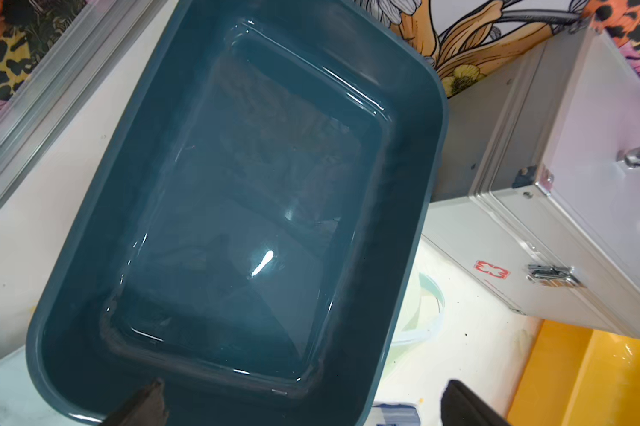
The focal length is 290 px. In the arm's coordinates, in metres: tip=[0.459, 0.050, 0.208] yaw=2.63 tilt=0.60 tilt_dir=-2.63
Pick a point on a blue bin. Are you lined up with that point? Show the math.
Blue bin: pixel (228, 280)
Where the gripper would land if lowered straight down: (239, 299)
Offset right in the picture ≈ -0.010 m
Offset up in the picture ≈ 0.017 m
Picture right, in the arm's axes = (cos(yaw), sin(yaw)) = (cos(2.63), sin(2.63)) = (-0.872, 0.490)
Picture up, in the arm's axes = (-sin(yaw), cos(yaw)) = (-0.490, -0.872)
Move = offset right × picture right + offset up × picture up = -0.010 × (-0.872, 0.490) + 0.017 × (-0.490, -0.872) = (0.000, -0.020) m
Target = tip + move = (0.459, 0.050) + (0.000, -0.020) = (0.459, 0.030) m
Length of the move = √(0.000² + (-0.020)²) = 0.02000 m
Lined up (within 0.02 m)? 0.02000 ≥ 0.02, so no
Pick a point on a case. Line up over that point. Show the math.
Case: pixel (581, 232)
Where the gripper would land if lowered straight down: (239, 299)
Offset right in the picture ≈ 0.230 m
Offset up in the picture ≈ 0.056 m
Picture right, in the arm's axes = (cos(yaw), sin(yaw)) = (cos(2.63), sin(2.63)) = (-0.872, 0.490)
Picture up, in the arm's axes = (-sin(yaw), cos(yaw)) = (-0.490, -0.872)
Move = offset right × picture right + offset up × picture up = 0.230 × (-0.872, 0.490) + 0.056 × (-0.490, -0.872) = (-0.228, 0.064) m
Target = tip + move = (0.459, 0.050) + (-0.228, 0.064) = (0.231, 0.114) m
Length of the move = √((-0.228)² + 0.064²) = 0.237 m
Lined up before the move (within 0.02 m)? 0.237 ≥ 0.02, so no
